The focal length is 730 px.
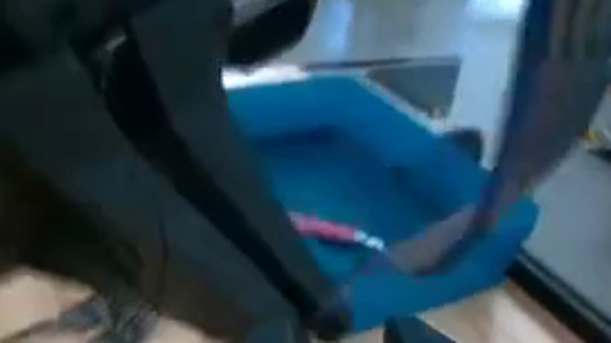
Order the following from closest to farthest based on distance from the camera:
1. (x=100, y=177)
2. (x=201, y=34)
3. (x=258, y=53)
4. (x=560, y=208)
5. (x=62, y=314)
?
(x=100, y=177)
(x=201, y=34)
(x=258, y=53)
(x=62, y=314)
(x=560, y=208)

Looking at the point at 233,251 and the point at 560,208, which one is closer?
the point at 233,251

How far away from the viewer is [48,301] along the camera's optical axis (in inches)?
17.96

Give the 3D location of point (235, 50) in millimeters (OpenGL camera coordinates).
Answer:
(-21, 36, -220)

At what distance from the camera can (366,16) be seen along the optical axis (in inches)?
146.70

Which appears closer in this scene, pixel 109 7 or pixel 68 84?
pixel 68 84

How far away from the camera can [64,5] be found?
0.157 metres

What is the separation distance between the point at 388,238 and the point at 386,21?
3.274 meters

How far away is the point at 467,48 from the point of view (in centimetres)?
247.7

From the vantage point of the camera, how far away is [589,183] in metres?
2.570

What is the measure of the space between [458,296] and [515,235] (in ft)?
0.191

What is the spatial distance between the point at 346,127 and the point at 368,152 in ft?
0.122

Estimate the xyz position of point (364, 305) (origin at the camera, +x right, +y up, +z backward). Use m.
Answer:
(0.037, -0.085, -0.459)

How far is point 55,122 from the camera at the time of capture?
0.138 m

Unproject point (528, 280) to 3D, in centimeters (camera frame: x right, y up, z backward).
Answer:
(16.5, -8.2, -54.3)

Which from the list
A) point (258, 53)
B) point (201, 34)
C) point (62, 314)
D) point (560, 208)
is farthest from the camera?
point (560, 208)

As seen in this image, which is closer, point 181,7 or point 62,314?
point 181,7

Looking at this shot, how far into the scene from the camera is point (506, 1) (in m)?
2.380

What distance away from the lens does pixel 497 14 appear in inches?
92.79

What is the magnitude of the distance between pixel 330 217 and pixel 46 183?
46.0 cm

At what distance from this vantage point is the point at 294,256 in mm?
147

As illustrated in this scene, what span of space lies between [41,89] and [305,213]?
46.0 centimetres
